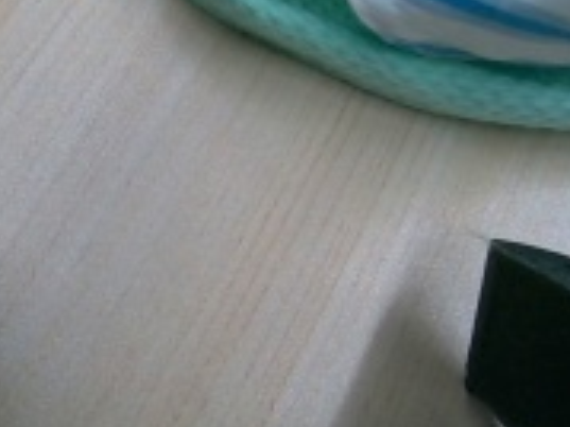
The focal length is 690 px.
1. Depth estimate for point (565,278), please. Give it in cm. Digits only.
8.4
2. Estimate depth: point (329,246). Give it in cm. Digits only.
11.5
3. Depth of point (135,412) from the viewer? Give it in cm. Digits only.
9.8
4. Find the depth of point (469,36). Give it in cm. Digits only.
12.0
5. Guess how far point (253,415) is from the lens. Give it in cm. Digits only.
10.2
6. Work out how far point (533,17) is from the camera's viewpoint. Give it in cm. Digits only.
11.5
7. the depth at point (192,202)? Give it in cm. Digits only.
11.3
